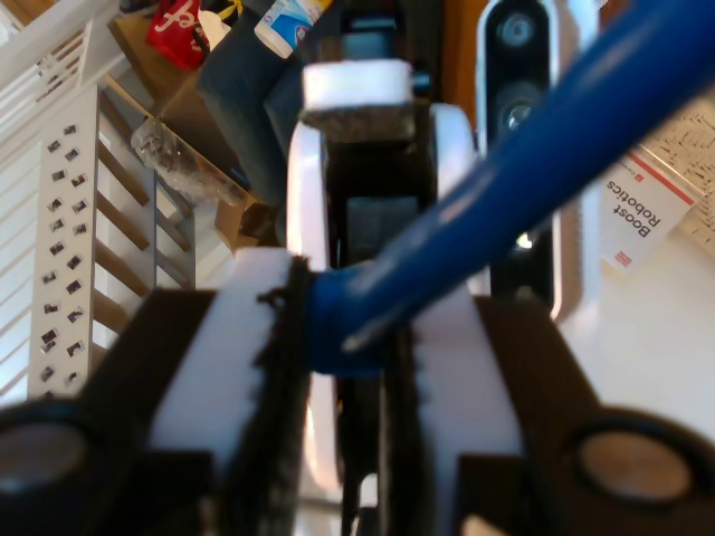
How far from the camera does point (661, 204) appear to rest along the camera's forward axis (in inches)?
53.34

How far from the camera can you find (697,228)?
4.463ft

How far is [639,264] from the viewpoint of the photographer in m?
1.331

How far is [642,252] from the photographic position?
1.337 m

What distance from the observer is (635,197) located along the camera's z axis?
1.368 metres

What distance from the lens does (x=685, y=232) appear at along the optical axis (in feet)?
4.510

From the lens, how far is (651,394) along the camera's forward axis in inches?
49.54

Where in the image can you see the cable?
[536, 145]

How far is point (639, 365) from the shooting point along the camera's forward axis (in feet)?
4.207

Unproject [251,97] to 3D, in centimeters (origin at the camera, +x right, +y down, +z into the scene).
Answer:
(-32.3, -47.7, 193.6)
